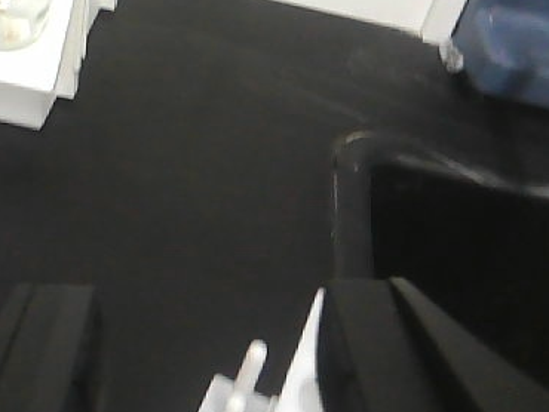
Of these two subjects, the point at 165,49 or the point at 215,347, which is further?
the point at 165,49

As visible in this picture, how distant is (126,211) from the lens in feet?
1.53

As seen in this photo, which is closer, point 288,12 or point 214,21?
point 214,21

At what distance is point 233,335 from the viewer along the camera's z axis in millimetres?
422

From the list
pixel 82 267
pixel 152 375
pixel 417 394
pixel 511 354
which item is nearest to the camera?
pixel 417 394

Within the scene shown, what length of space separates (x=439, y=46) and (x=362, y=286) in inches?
24.95

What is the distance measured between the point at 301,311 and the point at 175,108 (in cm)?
19.6

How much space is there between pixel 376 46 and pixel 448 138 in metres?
0.13

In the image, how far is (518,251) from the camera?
53.6 cm

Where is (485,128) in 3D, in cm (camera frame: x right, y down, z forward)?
(17.5, -6.6, 63.0)

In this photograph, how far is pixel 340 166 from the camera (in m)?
0.55

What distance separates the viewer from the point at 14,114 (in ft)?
1.61

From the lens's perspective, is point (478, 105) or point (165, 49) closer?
point (165, 49)

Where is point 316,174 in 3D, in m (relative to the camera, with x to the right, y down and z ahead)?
(0.030, -0.023, 0.538)

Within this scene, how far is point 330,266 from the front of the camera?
478mm

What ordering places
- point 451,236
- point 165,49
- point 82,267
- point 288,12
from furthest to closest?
1. point 288,12
2. point 165,49
3. point 451,236
4. point 82,267

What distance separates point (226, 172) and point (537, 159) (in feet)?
0.86

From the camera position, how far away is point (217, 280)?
1.465ft

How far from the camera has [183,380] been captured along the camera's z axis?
39.5cm

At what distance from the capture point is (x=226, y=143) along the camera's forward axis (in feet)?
1.77

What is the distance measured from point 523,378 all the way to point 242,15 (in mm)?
620

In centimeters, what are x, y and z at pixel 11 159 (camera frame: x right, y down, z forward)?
(-17.4, -3.0, 47.4)

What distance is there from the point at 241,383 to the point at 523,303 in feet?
0.78
